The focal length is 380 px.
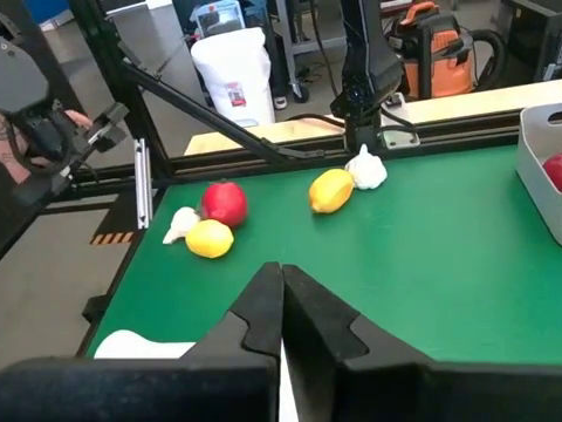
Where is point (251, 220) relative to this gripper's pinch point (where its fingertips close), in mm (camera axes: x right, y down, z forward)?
(-48, -4, 467)

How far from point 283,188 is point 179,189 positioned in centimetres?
20.0

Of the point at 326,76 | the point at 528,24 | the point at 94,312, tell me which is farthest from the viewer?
the point at 326,76

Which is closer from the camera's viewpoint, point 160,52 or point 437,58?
point 437,58

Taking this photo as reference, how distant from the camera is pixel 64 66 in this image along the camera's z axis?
3.615m

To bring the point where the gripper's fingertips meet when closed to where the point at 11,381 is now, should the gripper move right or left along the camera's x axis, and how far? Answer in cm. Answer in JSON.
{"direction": "left", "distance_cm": 2.6}

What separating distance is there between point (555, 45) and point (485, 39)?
1.311 feet

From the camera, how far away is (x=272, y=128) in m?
0.789

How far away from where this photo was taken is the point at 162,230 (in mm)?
599

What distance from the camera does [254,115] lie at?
2366 millimetres

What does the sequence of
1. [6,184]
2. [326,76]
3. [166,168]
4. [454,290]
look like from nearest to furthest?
[454,290], [166,168], [6,184], [326,76]

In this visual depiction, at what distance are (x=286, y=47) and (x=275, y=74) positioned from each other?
197 mm

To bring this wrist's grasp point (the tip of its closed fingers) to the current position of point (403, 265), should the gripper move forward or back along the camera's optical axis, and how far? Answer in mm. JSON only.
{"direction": "forward", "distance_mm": 353}

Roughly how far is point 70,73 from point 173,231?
3.900m

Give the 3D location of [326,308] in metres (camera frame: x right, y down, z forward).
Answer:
(0.009, 0.020, 0.077)

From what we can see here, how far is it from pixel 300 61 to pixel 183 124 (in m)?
1.048

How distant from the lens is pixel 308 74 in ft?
10.121

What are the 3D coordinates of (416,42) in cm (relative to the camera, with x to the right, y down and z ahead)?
(64.8, -81.2, 189.2)

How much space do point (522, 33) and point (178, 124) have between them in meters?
2.148

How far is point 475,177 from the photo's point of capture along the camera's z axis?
560mm

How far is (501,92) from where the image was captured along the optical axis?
2.361ft

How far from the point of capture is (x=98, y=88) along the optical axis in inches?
135.03

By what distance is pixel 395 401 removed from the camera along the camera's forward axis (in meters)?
0.045

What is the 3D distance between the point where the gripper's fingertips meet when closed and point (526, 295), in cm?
39.1

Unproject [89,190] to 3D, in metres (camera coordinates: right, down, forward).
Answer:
(-0.390, -0.042, 0.741)

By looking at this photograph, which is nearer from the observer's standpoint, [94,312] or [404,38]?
[94,312]

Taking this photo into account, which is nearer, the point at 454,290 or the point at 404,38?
the point at 454,290
